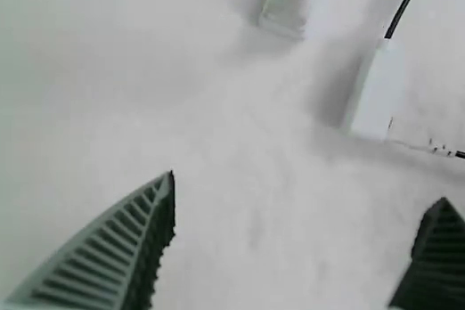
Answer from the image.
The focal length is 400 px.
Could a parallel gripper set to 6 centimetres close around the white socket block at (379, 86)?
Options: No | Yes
Yes
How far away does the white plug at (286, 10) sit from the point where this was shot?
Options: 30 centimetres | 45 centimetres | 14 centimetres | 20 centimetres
20 centimetres
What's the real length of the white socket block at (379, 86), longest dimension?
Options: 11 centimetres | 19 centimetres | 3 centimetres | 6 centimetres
6 centimetres
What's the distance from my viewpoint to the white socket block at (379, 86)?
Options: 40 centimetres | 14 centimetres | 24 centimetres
24 centimetres
